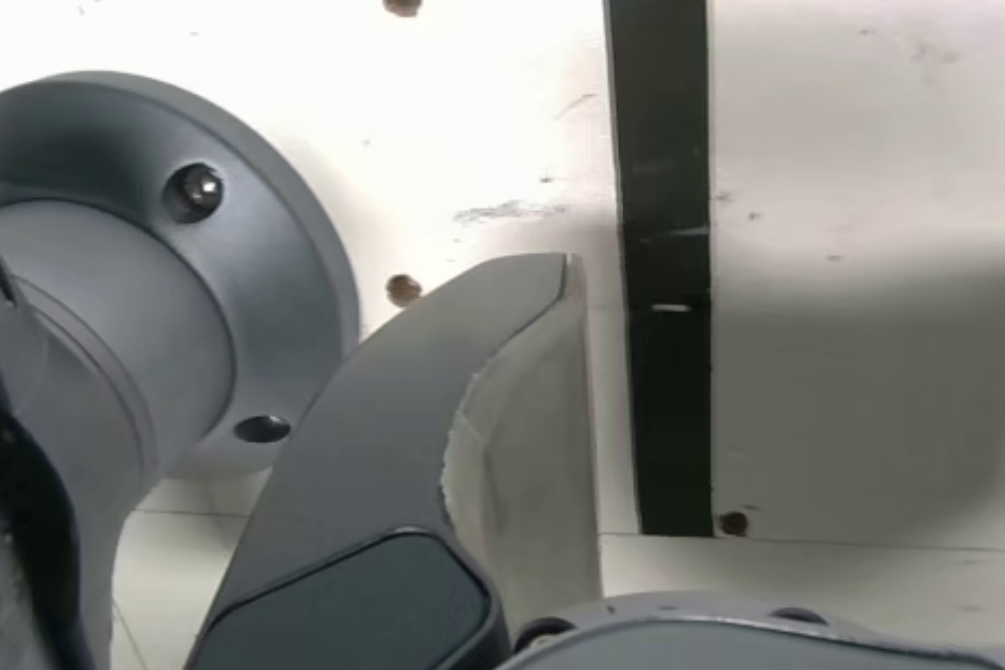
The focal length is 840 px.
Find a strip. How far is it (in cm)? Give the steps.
Position in the image: (664, 213)
Edges: (620, 225), (710, 224)
Span in the image = √((710 - 620)² + (225 - 224)²) = 90 px
Real span ≈ 1.9 cm
Depth = focal length · real span / span in the image = 840 · 1.9 / 90 = 17.7 cm
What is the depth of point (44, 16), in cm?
17.8
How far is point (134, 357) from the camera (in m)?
0.159
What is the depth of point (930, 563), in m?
0.218
